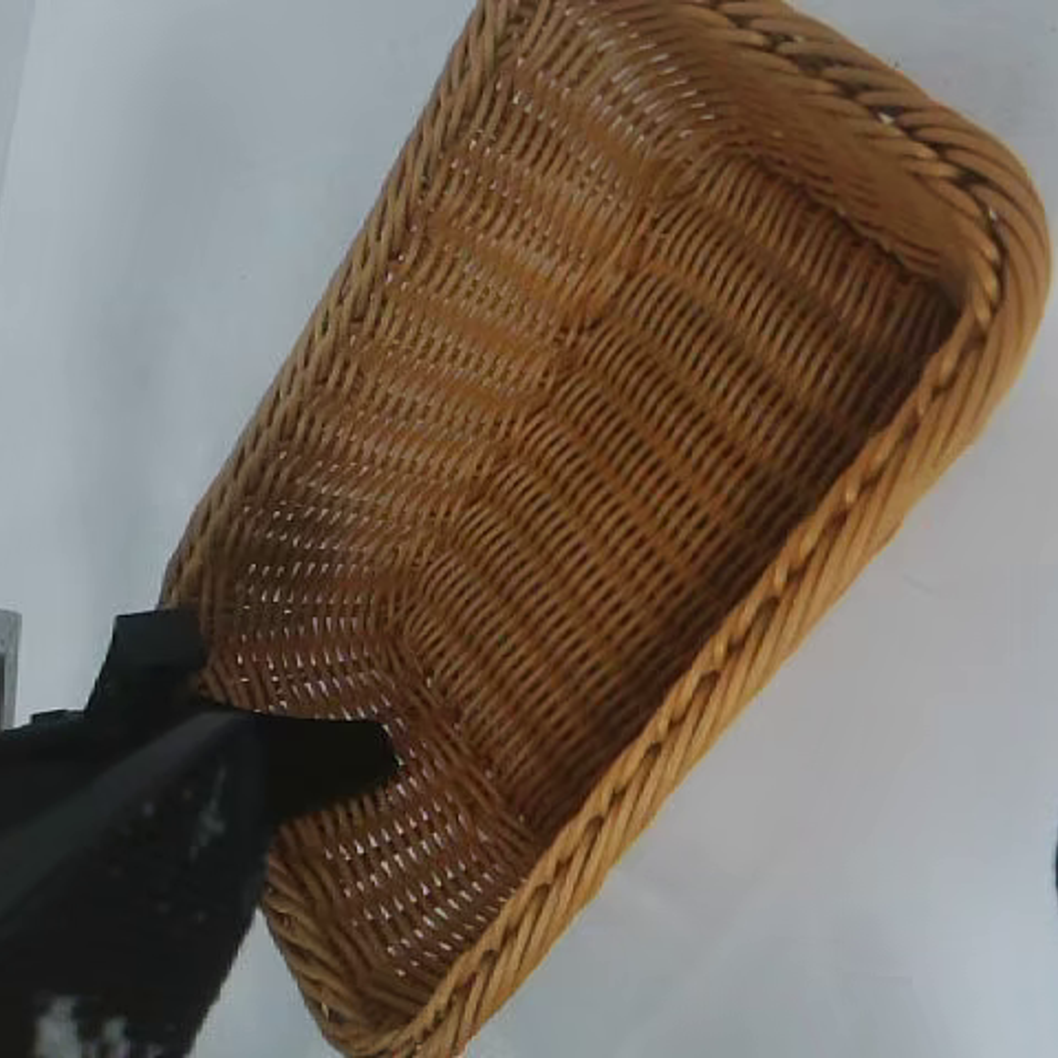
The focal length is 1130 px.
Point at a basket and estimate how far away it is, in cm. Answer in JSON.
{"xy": [633, 508], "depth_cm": 36.4}
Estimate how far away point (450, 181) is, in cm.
33.6
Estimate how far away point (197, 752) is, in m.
0.10
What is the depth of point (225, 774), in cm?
11.1
